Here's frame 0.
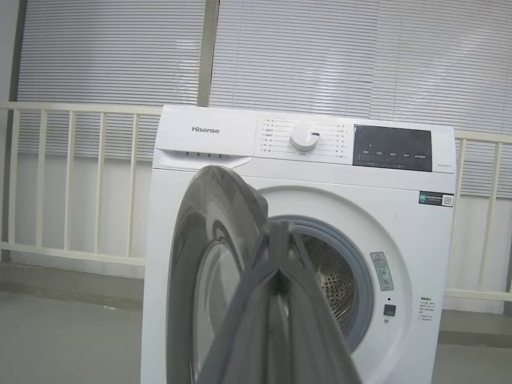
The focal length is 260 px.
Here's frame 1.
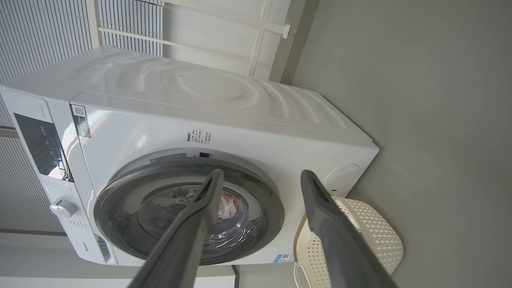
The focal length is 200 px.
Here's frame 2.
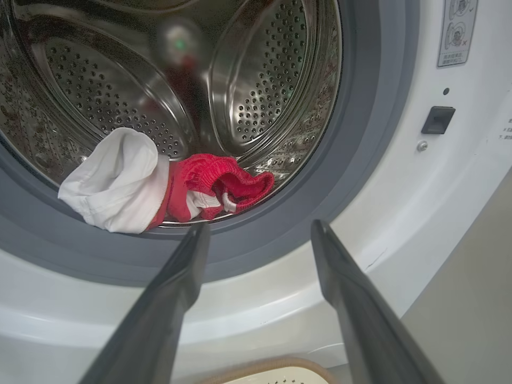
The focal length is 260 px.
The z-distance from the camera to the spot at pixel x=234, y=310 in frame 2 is 1 ft.
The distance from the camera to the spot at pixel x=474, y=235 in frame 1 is 1 ft.
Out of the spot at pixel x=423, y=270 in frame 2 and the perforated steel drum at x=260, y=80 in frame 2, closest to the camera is the spot at pixel x=423, y=270 in frame 2.
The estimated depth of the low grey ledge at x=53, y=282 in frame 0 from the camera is 4 ft.
